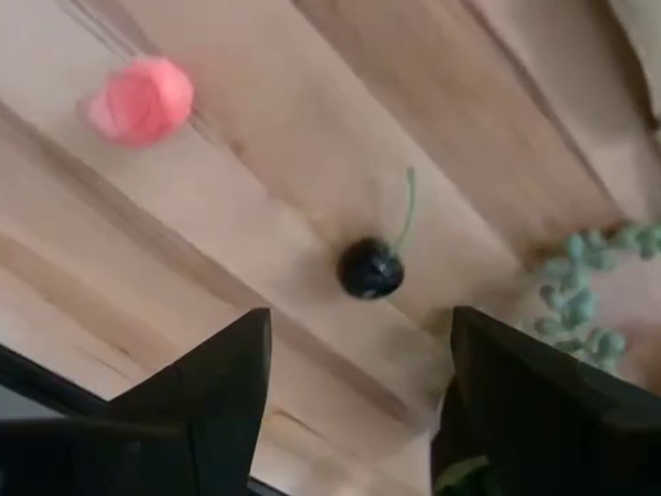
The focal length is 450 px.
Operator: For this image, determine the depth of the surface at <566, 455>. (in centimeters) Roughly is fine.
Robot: 6 centimeters
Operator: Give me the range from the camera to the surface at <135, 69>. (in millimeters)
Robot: 124 millimeters
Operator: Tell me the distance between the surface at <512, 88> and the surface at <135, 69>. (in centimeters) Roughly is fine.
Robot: 13 centimeters
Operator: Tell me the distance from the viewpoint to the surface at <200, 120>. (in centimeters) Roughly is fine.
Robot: 16 centimeters
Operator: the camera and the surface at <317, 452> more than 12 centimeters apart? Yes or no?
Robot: Yes
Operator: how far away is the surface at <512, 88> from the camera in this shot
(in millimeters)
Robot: 162 millimeters
